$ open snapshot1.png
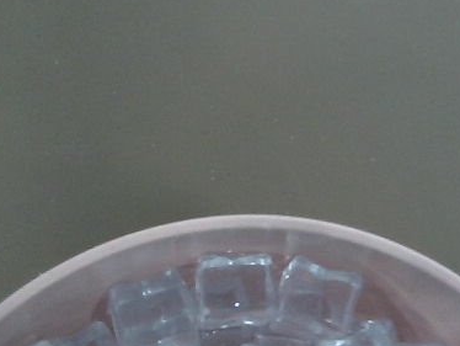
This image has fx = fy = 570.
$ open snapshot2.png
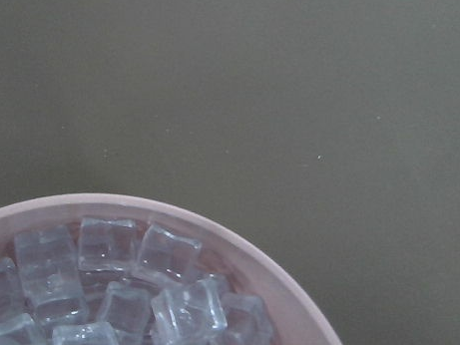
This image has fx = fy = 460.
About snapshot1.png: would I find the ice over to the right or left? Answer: Right.
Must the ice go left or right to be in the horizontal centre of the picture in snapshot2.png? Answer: Right.
